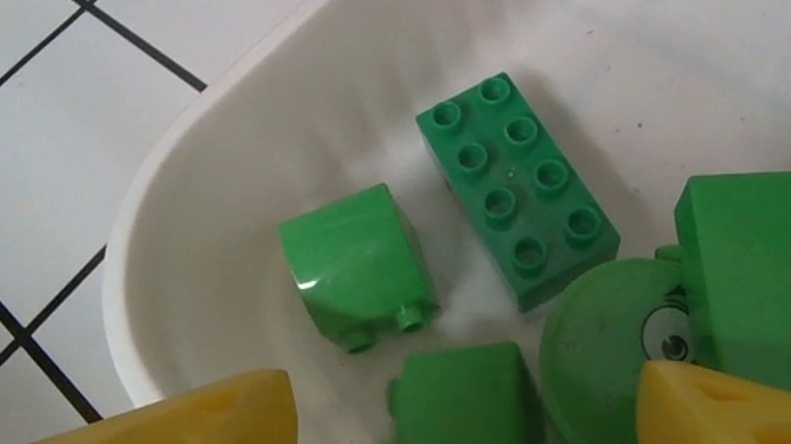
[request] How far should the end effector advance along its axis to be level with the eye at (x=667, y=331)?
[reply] 1.8 cm.
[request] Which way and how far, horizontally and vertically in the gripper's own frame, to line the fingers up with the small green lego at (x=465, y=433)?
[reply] Right 0.1 cm, down 2.4 cm.
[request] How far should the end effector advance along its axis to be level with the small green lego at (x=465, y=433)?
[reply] 1.5 cm.
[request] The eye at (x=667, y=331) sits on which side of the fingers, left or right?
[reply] Right.
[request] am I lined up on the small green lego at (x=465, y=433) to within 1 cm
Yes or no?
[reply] No.
